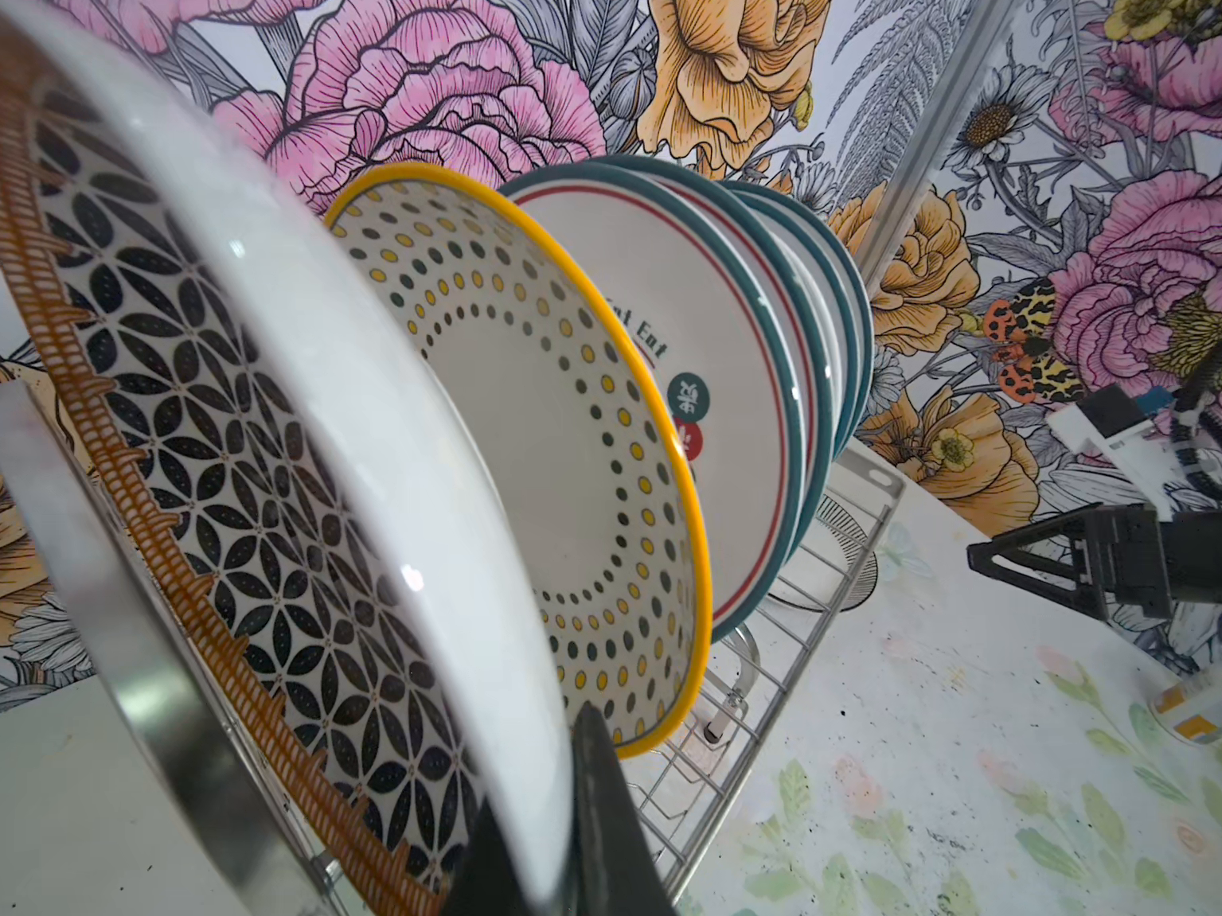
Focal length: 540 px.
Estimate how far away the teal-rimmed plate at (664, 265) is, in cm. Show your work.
Actual size ≈ 15.0 cm
Edge pixels: (595, 163), (784, 559)
Size in pixels = sqrt((784 - 595)^2 + (559 - 163)^2) = 439 px
Depth = focal length * actual size / size in pixels = 540 * 15.0 / 439 = 18.5 cm
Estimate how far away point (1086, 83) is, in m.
0.62
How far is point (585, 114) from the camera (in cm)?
44.6
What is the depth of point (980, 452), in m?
0.81
